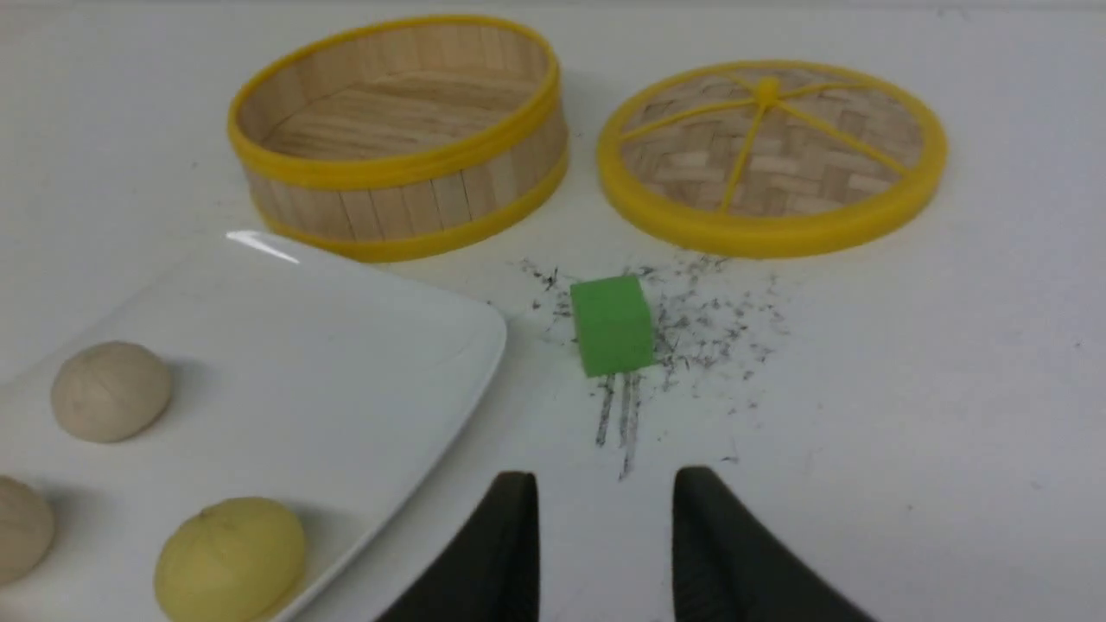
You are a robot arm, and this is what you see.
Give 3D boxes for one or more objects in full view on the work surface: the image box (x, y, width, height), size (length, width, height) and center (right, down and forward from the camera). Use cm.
green block: [570, 276, 84, 102]; [3.5, 3.1, 3.4]; [3.0, 0.9, 39.0] cm

